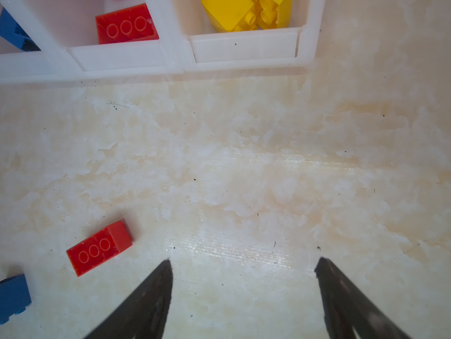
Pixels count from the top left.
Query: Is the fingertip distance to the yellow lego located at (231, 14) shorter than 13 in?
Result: Yes
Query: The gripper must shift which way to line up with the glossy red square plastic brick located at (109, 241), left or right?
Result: left
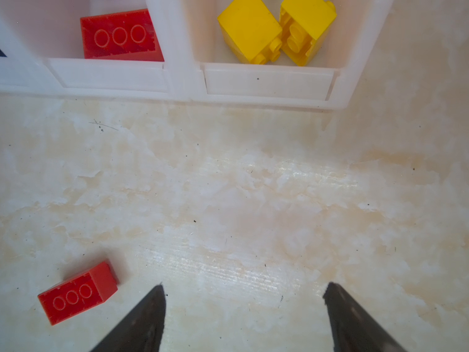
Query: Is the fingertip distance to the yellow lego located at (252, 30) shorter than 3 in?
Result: No
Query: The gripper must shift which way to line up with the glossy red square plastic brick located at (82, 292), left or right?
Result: left
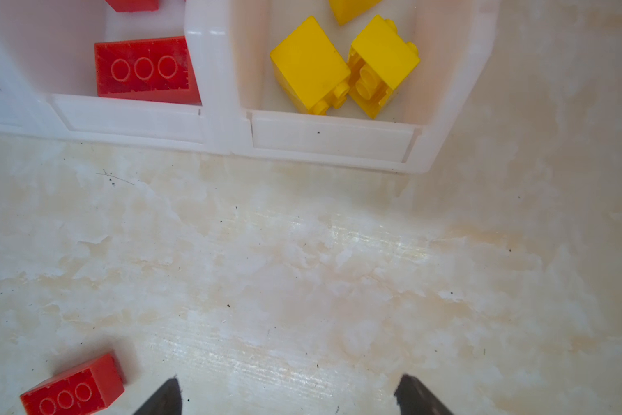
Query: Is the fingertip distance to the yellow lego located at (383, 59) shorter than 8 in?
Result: Yes
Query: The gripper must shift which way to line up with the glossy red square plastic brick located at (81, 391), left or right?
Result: left
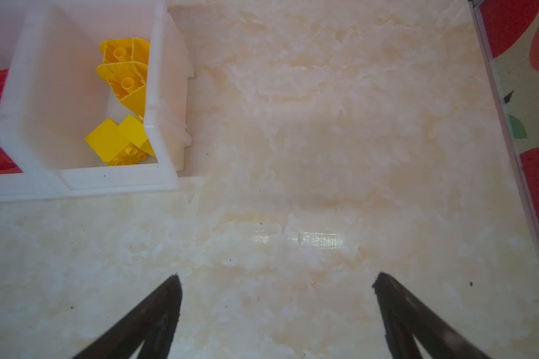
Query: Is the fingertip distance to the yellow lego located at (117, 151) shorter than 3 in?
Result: No
